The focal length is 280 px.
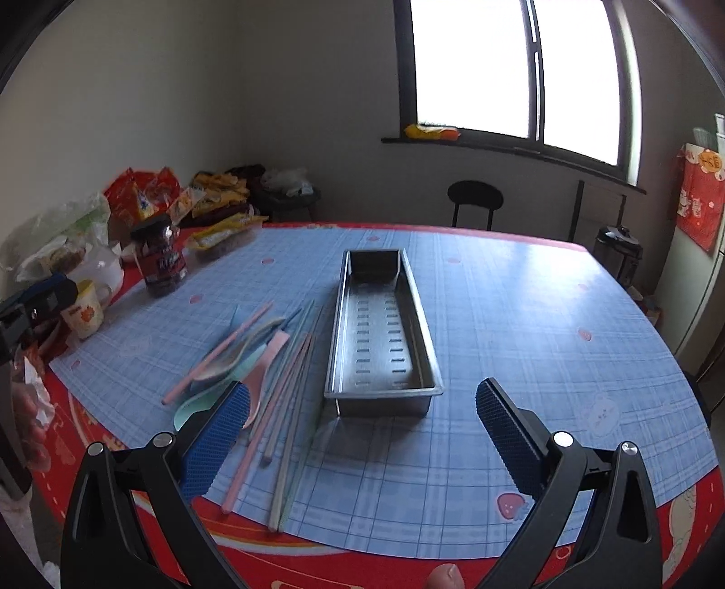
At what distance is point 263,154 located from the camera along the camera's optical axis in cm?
127.0

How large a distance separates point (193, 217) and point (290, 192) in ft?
1.459

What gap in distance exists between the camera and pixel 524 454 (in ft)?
0.212

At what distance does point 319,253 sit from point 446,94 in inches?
46.58

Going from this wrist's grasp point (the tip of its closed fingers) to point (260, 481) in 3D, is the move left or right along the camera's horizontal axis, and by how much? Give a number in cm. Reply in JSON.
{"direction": "left", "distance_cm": 8.3}

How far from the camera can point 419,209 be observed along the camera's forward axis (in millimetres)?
1291

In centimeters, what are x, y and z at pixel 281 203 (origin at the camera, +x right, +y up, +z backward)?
(-33.6, 41.7, -110.0)

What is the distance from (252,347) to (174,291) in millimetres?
284

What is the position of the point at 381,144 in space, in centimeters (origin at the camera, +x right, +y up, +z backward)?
(9.9, 73.9, -116.3)

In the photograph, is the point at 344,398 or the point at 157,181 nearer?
the point at 344,398

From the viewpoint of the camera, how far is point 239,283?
1.498 ft

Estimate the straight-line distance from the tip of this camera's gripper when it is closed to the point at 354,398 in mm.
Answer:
93

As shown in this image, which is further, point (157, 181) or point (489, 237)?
point (157, 181)

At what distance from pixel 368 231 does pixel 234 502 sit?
579 millimetres

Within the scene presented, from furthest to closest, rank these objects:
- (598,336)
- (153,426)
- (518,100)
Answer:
1. (518,100)
2. (598,336)
3. (153,426)

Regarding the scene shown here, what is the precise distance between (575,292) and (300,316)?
1.523 ft

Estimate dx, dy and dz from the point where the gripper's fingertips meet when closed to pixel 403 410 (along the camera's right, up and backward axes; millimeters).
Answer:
(36, -60, -103)

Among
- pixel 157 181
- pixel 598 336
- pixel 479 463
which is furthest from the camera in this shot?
pixel 157 181

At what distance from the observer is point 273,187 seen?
1.120 metres

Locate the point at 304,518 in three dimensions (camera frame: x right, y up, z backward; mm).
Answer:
(-42, -163, -159)

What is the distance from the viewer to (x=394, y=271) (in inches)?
18.01

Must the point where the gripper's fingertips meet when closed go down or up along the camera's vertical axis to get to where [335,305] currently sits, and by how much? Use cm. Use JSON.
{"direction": "up", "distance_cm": 3.2}

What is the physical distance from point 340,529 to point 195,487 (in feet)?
0.489

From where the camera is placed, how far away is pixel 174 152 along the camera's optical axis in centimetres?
82.7

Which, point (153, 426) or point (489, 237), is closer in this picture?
point (153, 426)

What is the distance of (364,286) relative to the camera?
0.425m

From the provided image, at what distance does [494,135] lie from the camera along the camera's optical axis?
1.103 meters
